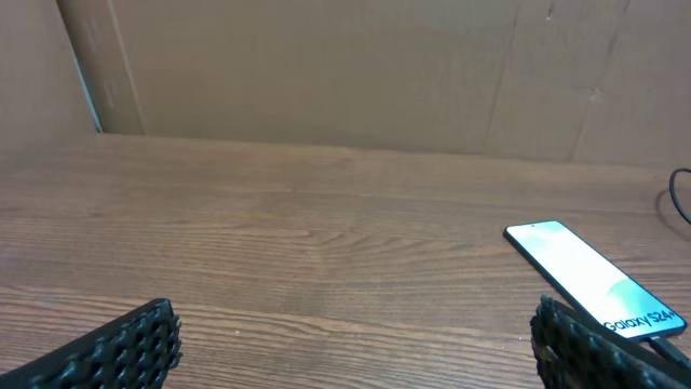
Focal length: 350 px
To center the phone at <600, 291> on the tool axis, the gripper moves 9.3 inches right and 5.9 inches down.
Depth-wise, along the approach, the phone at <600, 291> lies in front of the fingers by 7.1 inches.
